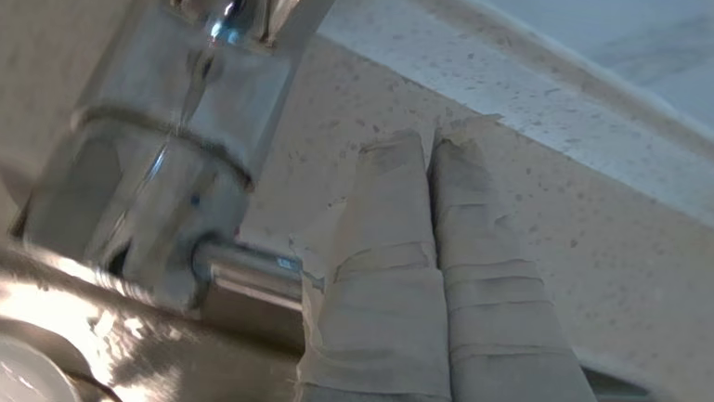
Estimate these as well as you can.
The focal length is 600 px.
### Distance of pixel <158, 2> from the lens? In centimetres, please. Just the number.
13.7

### Please tell me the depth of pixel <284, 198> as seen from the camera. In centimetres, please. Just the number.
22.0

### Checking: how far is pixel <159, 289> from pixel <158, 2>? In centimetres, please. Just the number.
6.6

### I'm wondering how far pixel <304, 104> is from pixel <515, 45>. In centimetres, please. Just the number.
8.3

### Pixel <460, 13> — depth? In centimetres, please. Just the number.
21.4

